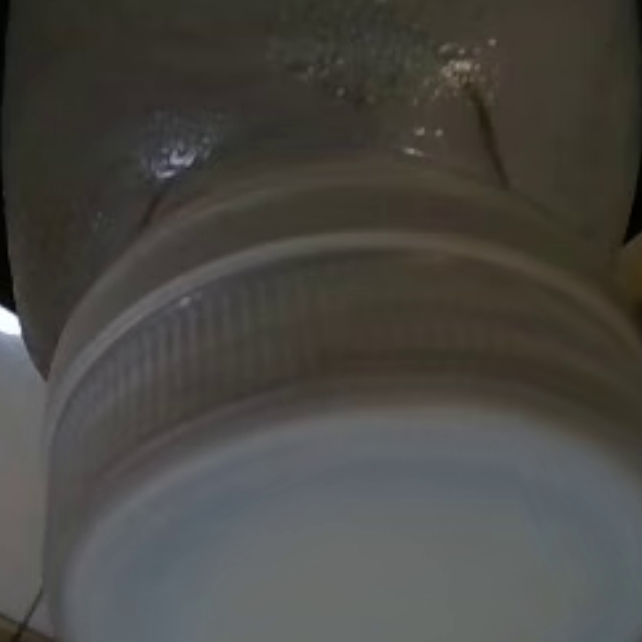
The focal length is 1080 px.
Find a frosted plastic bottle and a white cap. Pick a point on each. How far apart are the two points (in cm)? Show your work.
Frosted plastic bottle: pixel (324, 83), depth ≈ 6.7 cm
White cap: pixel (372, 502), depth ≈ 6.0 cm
Difference across the image ≈ 2.5 cm
Depth difference = 6.7 - 6.0 = 0.7 cm
Total distance = √(difference across the image² + depth difference²) = √(2.5² + 0.7²) = 2.6 cm
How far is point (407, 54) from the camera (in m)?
0.067
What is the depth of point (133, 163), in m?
0.069
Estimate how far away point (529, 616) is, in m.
0.069
